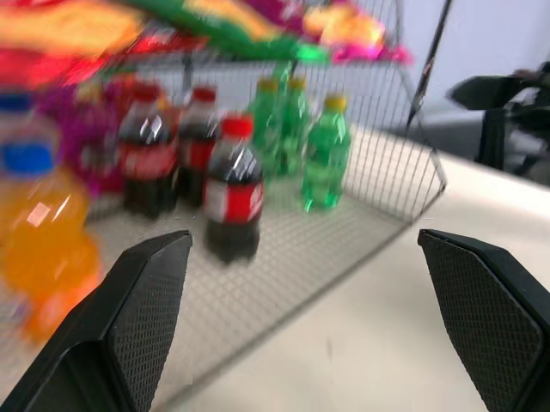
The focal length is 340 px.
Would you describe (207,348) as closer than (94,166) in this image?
Yes

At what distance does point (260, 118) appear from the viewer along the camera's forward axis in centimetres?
45.8

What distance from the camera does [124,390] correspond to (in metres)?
0.061

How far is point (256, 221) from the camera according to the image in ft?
1.116

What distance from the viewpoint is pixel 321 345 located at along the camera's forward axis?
0.289m

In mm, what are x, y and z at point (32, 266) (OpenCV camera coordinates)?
(-151, 35, 207)

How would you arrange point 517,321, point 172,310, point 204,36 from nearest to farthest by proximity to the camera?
point 517,321
point 172,310
point 204,36

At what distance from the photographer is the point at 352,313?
0.323 m

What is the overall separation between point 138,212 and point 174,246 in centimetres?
32.5

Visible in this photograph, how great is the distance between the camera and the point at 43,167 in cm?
19.7

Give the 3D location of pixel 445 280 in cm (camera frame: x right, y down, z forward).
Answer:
(4.5, 1.9, 8.8)

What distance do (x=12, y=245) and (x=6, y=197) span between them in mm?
30

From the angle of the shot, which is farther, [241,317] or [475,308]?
[241,317]

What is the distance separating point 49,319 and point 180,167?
220mm

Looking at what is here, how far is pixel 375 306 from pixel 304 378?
0.368 ft

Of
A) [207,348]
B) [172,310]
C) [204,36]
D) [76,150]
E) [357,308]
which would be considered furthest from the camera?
[76,150]

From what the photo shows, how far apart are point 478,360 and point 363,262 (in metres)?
0.325

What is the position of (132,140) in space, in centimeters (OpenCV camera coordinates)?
(-14.6, -7.2, 34.5)

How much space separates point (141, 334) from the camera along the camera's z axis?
0.067 meters

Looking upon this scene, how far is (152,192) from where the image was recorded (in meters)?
0.376

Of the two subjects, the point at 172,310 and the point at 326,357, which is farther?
the point at 326,357

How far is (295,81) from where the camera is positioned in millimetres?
496

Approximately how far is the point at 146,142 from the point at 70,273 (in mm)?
168
